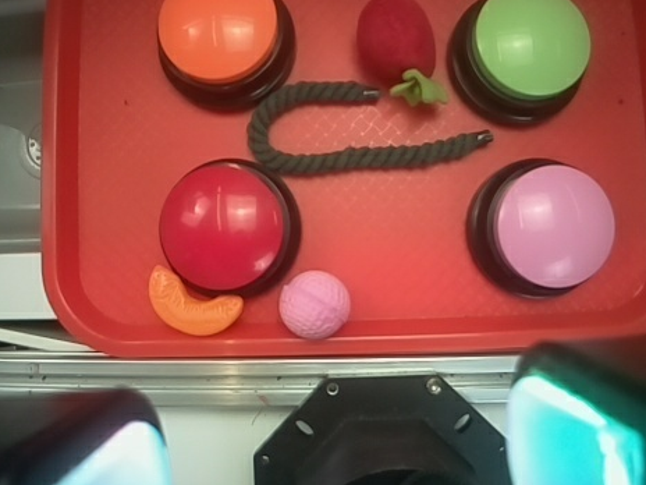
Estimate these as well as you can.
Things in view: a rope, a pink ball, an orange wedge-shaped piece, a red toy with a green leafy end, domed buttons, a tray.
From the camera, how far is the spot at pixel (272, 464) (millimetres)? Roughly 259 millimeters.
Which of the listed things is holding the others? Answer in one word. Tray
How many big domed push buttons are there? Four buttons
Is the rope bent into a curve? Yes, it is
Please report the distance between the lens and the red tray near (631, 120). In millimetres, please. Roughly 290 millimeters.
